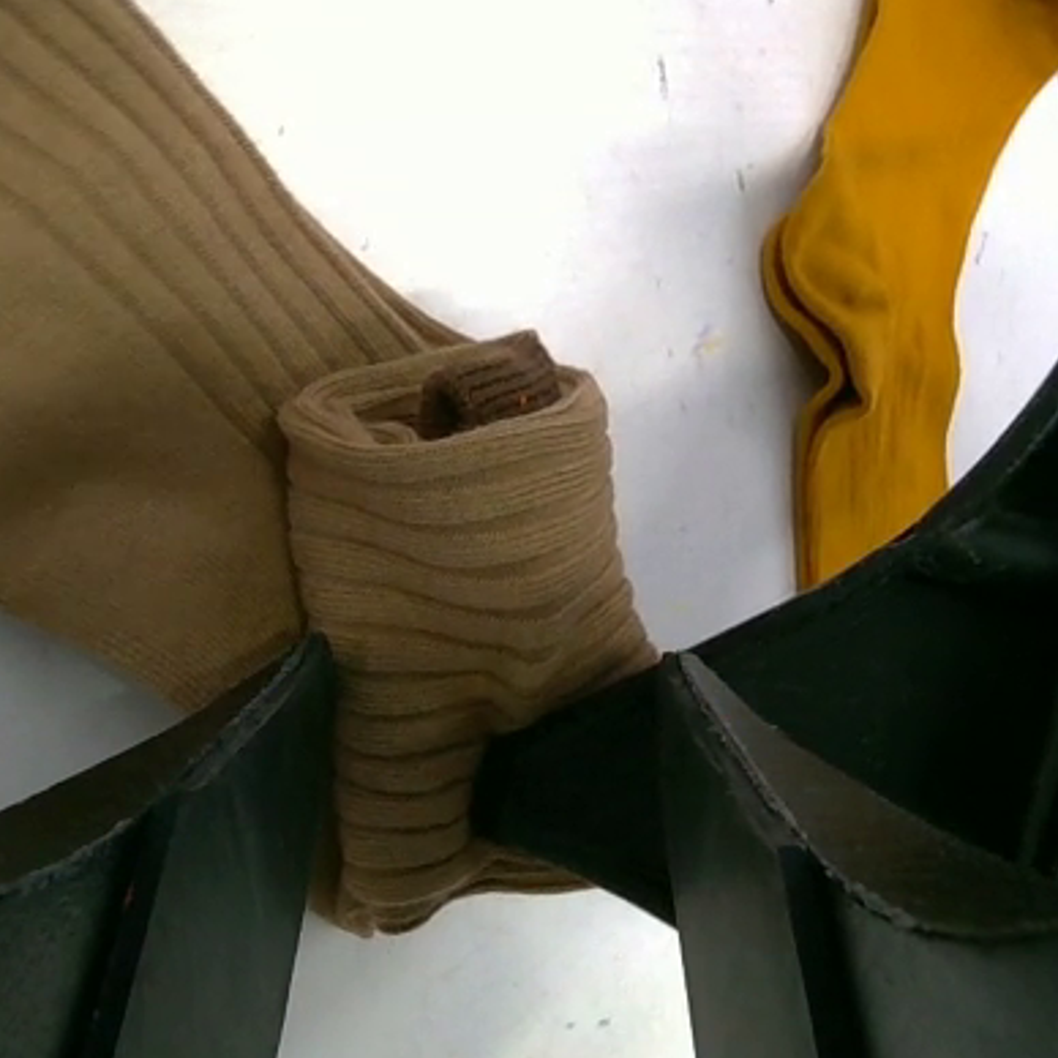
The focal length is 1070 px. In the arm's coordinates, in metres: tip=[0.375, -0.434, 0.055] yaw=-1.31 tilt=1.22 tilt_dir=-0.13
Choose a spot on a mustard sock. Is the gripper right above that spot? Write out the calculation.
Mustard sock: pixel (985, 1)
Where the gripper would land: (475, 674)
Offset right in the image ≈ 0.209 m
Offset up in the image ≈ 0.221 m
Image right, in the arm's axes = (cos(yaw), sin(yaw)) = (cos(-1.31), sin(-1.31)) = (0.258, -0.966)
Image up, in the arm's axes = (-sin(yaw), cos(yaw)) = (0.966, 0.258)
Move = offset right · image right + offset up · image up = 0.209 · (0.258, -0.966) + 0.221 · (0.966, 0.258) = (0.267, -0.145) m
New position = tip + move = (0.375, -0.434) + (0.267, -0.145) = (0.642, -0.579) m
Distance to move = √(0.267² + (-0.145)²) = 0.304 m
Lined up (within 0.02 m)? 0.304 ≥ 0.02, so no
